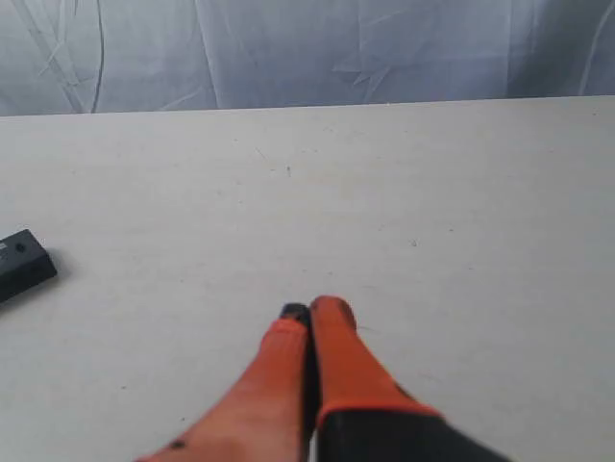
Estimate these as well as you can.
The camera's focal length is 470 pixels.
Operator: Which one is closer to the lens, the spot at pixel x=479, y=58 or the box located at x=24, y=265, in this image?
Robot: box located at x=24, y=265
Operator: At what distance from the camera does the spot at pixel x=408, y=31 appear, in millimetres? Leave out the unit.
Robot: 720
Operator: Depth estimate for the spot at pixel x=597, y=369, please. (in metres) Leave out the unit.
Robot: 0.305
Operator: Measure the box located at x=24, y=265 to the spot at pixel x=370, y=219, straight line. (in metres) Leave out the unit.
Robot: 0.300
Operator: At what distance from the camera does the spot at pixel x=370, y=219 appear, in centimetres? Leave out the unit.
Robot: 44.9
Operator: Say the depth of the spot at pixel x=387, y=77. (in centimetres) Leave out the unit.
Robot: 76.5
